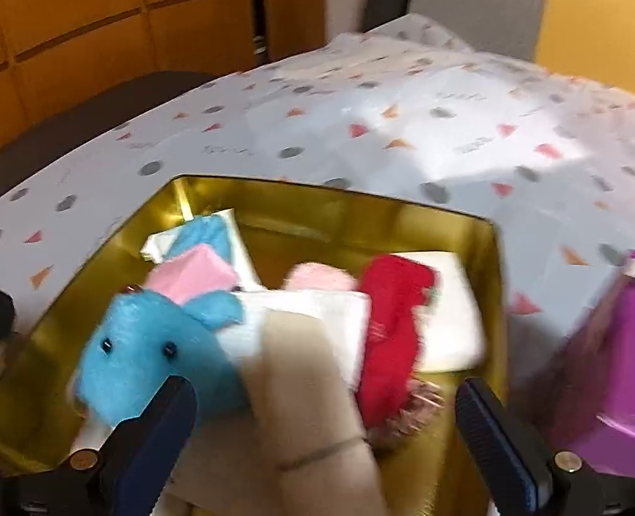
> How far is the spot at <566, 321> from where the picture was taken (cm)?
25.9 centimetres
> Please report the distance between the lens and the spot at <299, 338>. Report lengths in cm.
17.8 centimetres
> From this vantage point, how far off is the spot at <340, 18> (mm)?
1328 millimetres
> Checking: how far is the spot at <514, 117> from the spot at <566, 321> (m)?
0.341 metres
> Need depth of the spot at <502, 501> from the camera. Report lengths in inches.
2.7 inches
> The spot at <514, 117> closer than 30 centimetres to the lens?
no
